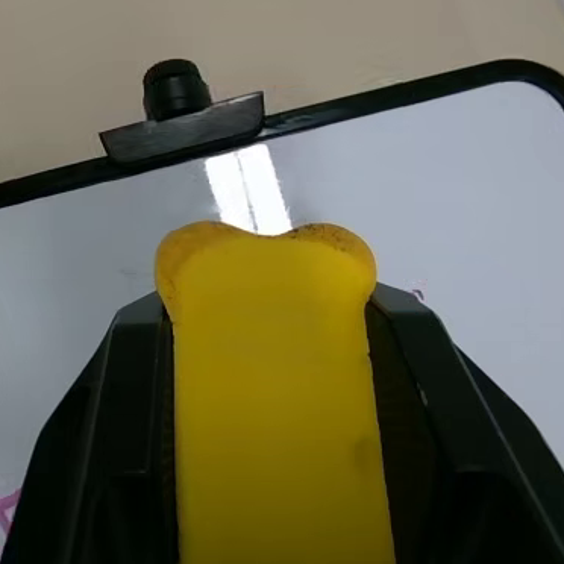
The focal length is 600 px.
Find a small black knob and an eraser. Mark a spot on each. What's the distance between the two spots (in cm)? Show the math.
Small black knob: at (173, 85), depth ≈ 11.3 cm
Eraser: at (273, 405), depth ≈ 7.4 cm
Difference across the image ≈ 5.3 cm
Depth difference = 11.3 - 7.4 = 3.9 cm
Straight-line distance = sqrt(difference across the image^2 + depth difference^2) = sqrt(5.3^2 + 3.9^2) = 6.6 cm
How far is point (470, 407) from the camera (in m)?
0.067
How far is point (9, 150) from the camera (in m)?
0.127
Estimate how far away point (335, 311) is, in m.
0.080
